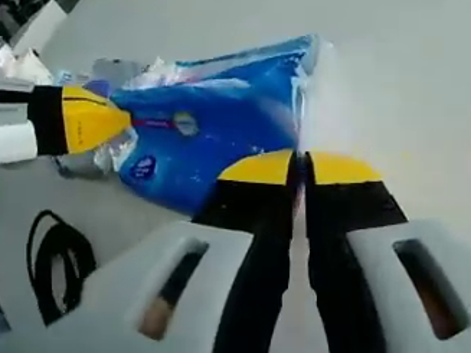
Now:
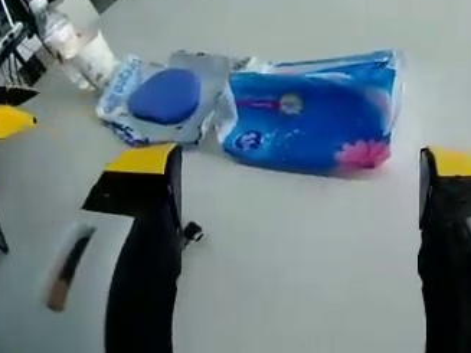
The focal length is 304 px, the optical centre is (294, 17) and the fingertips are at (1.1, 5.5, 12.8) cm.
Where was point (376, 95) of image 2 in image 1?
[271, 107]
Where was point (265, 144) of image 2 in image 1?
[159, 173]
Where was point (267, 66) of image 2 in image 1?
[174, 69]
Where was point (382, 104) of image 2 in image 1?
[279, 116]
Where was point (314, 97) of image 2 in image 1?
[206, 113]
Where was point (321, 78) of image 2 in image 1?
[212, 88]
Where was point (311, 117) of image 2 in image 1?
[208, 136]
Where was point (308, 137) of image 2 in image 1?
[205, 160]
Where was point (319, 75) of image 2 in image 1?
[211, 83]
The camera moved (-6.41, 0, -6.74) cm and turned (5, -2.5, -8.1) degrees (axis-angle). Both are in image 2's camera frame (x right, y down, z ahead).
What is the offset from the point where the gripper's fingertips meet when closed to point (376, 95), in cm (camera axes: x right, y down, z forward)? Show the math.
In image 1: (271, 107)
Lens distortion: small
Without the rotation = (271, 107) rotated by (-5, 2.5, 8.1) degrees = (269, 133)
Disparity in x = 269 − 376 = -107 px
Pixels from centre = 269 − 294 = -25 px
Depth = (focal length × move right − pixels from centre × move ahead) / disparity = (304 × (-6.41) − (-25) × (-6.74)) / (-107) = (-1948.64 − 168.5) / (-107) = -2117.14 / (-107) = 19.8 cm
Right of the camera ≈ 5.6 cm
Down from the camera ≈ 5.4 cm
Offset = (right, down, depth) − fingertips = (5.6, 5.4, 19.8) − (1.1, 5.5, 12.8) = (4.5, -0.1, 7.0) cm
Between the fingers? no
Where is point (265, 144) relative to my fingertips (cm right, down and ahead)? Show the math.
In image 1: (159, 173)
Lens distortion: too large to triangulate
Depth by eye ≈ 20.8 cm
Right of the camera ≈ -2.1 cm
Down from the camera ≈ 9.3 cm
Offset = (right, down, depth) − fingertips = (-2.1, 9.3, 20.8) − (1.1, 5.5, 12.8) = (-3.2, 3.8, 8.0) cm
Between the fingers? no
